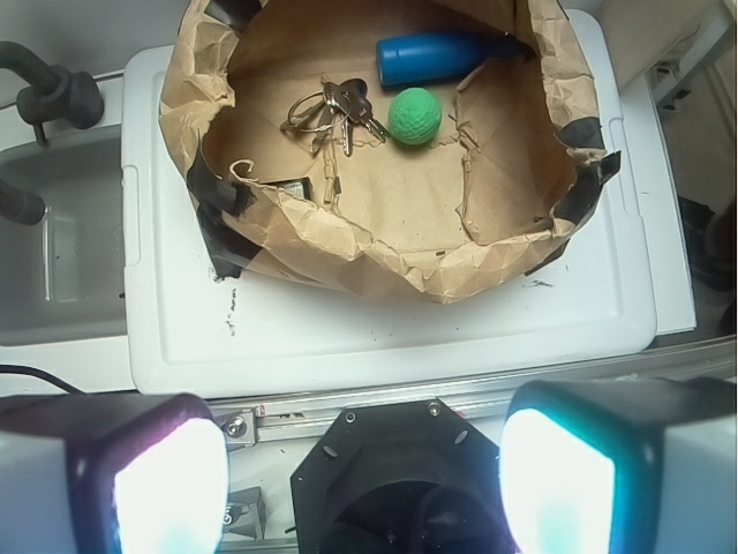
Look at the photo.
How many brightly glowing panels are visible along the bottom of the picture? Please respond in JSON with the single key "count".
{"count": 2}

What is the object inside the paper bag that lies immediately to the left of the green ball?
A bunch of keys

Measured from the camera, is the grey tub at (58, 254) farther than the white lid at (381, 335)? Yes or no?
yes

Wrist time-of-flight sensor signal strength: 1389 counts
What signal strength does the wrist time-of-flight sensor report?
1389 counts

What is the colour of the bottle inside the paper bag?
The bottle is blue.

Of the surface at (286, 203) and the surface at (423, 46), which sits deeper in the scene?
surface at (423, 46)

